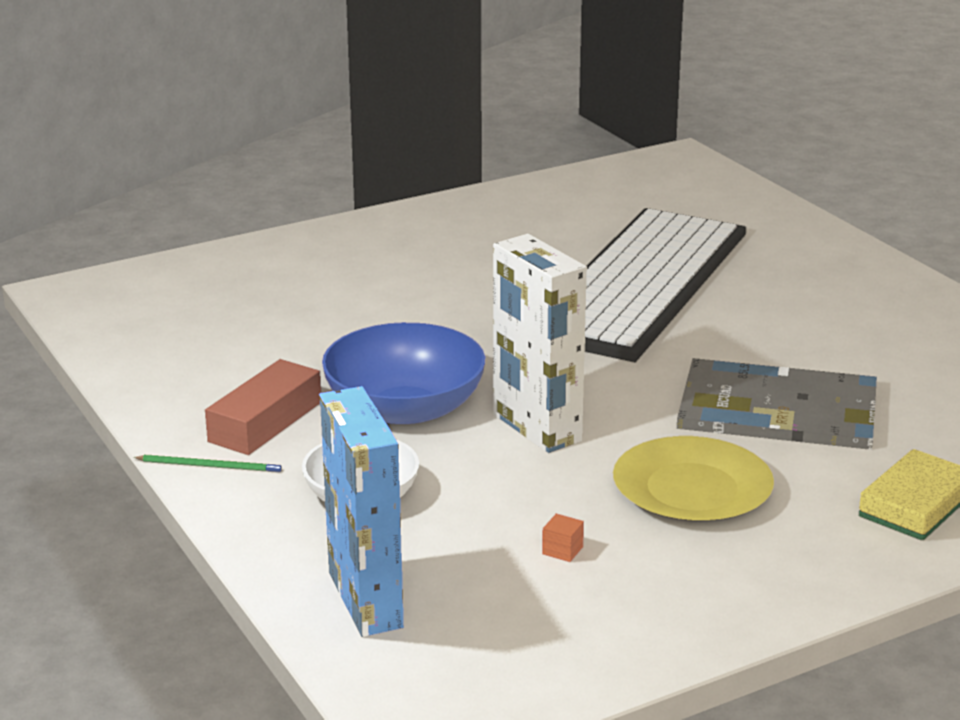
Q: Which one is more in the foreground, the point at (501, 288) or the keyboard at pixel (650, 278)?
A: point at (501, 288)
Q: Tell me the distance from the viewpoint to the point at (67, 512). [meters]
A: 3.22
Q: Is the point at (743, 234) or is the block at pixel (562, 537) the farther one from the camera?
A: point at (743, 234)
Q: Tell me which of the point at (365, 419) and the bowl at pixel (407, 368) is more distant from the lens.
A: bowl at pixel (407, 368)
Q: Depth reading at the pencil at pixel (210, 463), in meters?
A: 1.67
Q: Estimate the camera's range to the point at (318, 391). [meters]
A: 1.77
